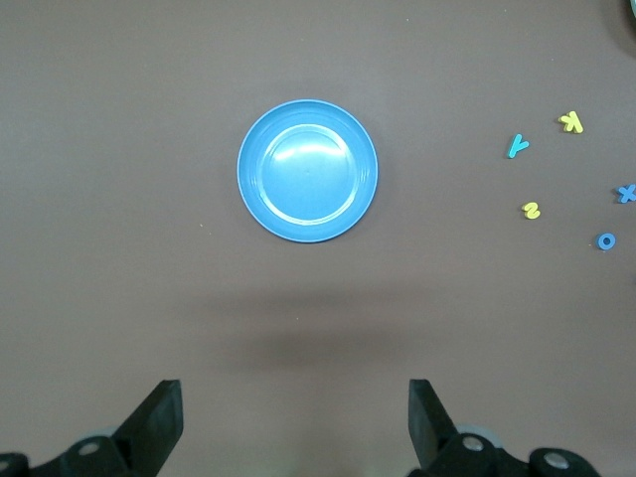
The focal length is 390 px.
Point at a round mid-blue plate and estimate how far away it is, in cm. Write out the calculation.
Location: (308, 159)
Edges: (307, 99), (307, 241)
Size in pixels = 241 - 99 = 142 px
Actual size: about 19.9 cm
Depth = focal length * actual size / size in pixels = 390 * 19.9 / 142 = 54.7 cm
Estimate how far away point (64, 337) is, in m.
0.591
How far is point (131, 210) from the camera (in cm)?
56.9
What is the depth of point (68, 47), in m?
0.542
